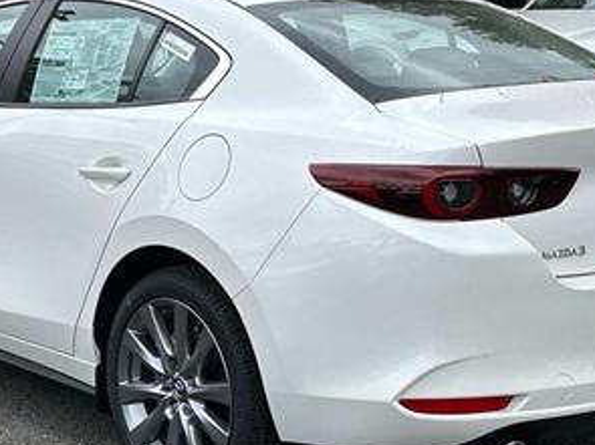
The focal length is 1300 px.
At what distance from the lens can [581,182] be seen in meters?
3.40

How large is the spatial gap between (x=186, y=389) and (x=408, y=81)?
42.7 inches

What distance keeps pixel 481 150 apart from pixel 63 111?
153cm

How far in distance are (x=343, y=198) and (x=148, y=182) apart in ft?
2.35

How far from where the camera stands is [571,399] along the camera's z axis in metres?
3.30

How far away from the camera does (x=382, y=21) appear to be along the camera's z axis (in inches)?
164

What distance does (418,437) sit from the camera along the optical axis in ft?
10.7

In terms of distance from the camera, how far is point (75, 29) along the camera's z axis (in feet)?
14.3

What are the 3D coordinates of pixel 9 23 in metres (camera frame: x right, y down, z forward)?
(-1.04, -0.72, 4.63)

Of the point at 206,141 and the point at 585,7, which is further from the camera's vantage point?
the point at 585,7

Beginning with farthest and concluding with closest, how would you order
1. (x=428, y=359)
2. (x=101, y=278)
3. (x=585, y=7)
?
(x=585, y=7) → (x=101, y=278) → (x=428, y=359)

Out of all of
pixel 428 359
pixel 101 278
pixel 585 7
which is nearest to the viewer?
pixel 428 359

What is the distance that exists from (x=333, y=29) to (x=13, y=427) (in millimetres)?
1756

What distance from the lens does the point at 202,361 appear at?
3.66 m

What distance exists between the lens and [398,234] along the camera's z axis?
3.22m

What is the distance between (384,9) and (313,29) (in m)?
0.46

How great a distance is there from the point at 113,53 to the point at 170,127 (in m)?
0.53

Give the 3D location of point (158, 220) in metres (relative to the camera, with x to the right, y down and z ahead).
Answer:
(-0.40, -0.01, 3.68)

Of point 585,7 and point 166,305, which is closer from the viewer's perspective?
point 166,305

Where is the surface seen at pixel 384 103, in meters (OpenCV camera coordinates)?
(0.24, -0.32, 3.52)

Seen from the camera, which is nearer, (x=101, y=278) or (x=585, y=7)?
(x=101, y=278)

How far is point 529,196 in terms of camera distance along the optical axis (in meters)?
3.31

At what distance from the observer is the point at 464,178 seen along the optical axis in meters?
3.24
